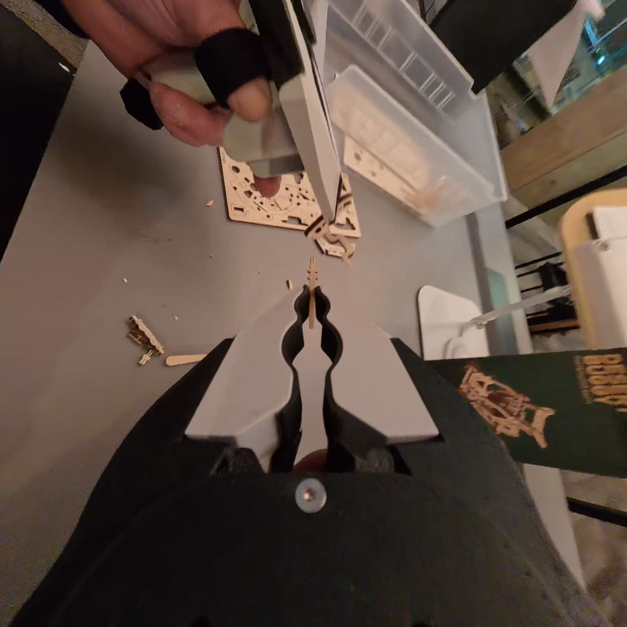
If I'm looking through this camera, how far away is the spot at pixel (31, 122), in cm? No need to be exact. Digits only.
Answer:
18
Camera-to-spot at pixel (512, 287) range, in cm? No need to be exact. Digits only.
Answer:
57
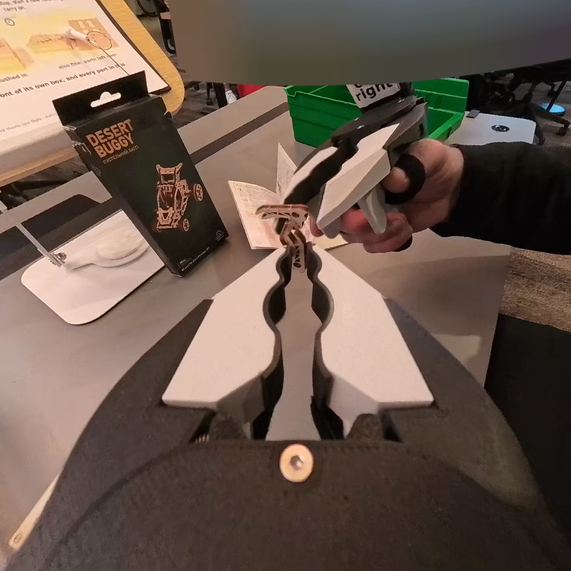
If I'm looking through this camera, how far away is the spot at pixel (539, 482), in cm? No need to be exact. Digits only.
Answer:
20
Camera-to-spot at pixel (50, 185) range, in cm? No need to be exact. Digits only.
Answer:
179
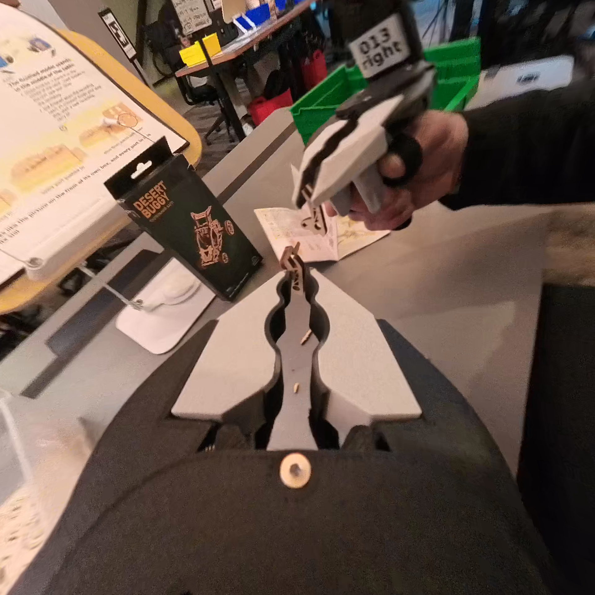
If I'm looking through this camera, how far away is the spot at pixel (76, 314), in cm? No need to be exact. Digits only.
Answer:
50
Camera-to-spot at pixel (416, 338) range, in cm? No need to be exact. Digits only.
Answer:
27
